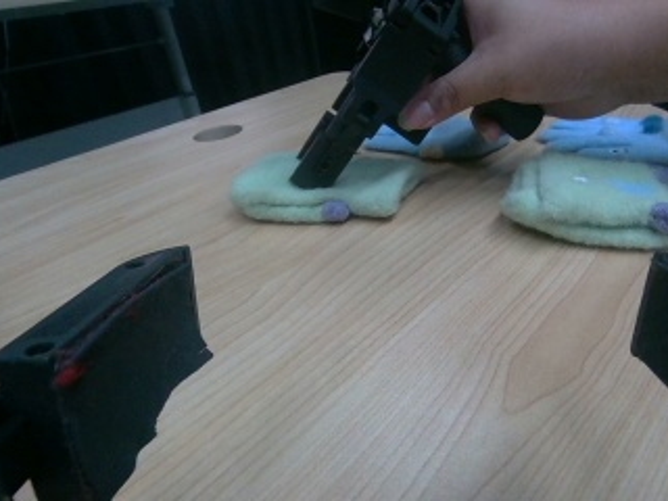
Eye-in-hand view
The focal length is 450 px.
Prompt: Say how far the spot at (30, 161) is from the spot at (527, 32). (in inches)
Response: ~62.7 inches

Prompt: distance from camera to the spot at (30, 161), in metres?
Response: ~1.441 metres

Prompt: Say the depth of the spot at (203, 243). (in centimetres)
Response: ~27.7 centimetres

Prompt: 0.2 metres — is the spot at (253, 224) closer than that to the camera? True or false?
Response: false

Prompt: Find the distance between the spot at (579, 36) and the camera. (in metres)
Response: ~0.210 metres

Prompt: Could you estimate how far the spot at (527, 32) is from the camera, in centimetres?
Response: ~21.9 centimetres

